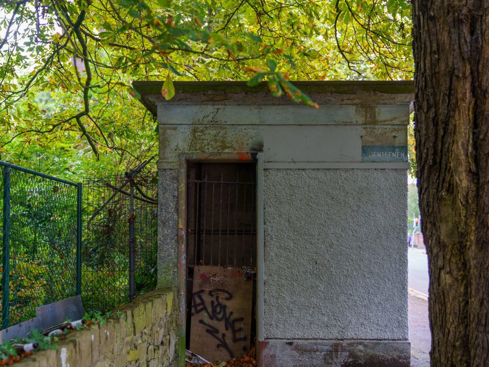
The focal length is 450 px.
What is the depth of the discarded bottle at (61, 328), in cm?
321.3
